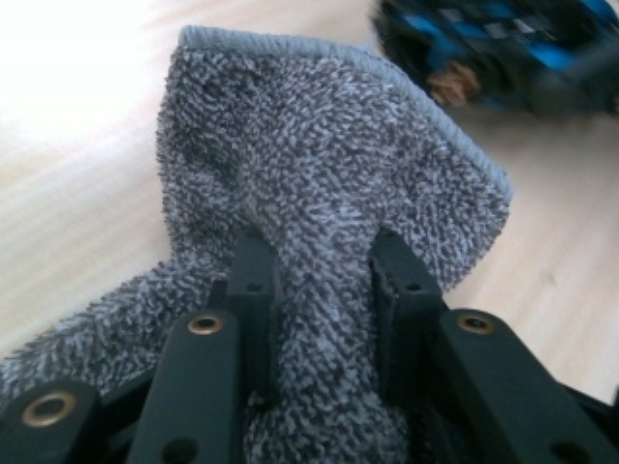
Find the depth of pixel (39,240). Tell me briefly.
Looking through the camera, pixel (39,240) is about 14.1 centimeters away.
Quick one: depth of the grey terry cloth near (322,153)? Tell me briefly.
The grey terry cloth near (322,153) has a depth from the camera of 9.2 centimeters.
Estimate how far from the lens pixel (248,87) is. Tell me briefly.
Looking through the camera, pixel (248,87) is about 10.1 centimeters away.
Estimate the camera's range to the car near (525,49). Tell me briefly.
The range from the camera to the car near (525,49) is 17.5 centimeters.
